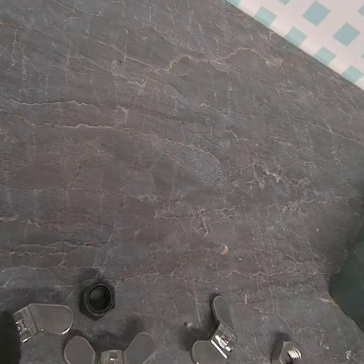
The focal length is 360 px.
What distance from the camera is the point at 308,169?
1.375 ft

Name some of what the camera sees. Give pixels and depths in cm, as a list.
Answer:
- black nut (96, 298): 26.0 cm
- silver hex nut (288, 356): 30.3 cm

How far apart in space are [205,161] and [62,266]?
158 millimetres

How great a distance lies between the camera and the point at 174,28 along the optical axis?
0.41 metres

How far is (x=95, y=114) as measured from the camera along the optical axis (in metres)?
0.32

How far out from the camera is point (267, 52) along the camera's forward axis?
0.48 meters

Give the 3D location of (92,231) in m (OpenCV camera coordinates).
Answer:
(-0.066, 0.033, 0.280)

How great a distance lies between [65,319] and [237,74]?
0.31m

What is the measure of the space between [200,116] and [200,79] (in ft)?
0.16

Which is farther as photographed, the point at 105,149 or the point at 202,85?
the point at 202,85

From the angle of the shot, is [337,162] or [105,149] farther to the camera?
[337,162]

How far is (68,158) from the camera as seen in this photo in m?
0.29

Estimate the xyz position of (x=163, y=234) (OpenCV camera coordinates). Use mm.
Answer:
(-14, 38, 305)

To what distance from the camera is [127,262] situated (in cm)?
28.3

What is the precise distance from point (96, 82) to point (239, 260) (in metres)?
0.20

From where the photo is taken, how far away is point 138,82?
35.5 centimetres

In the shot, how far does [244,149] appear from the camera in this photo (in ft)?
1.26
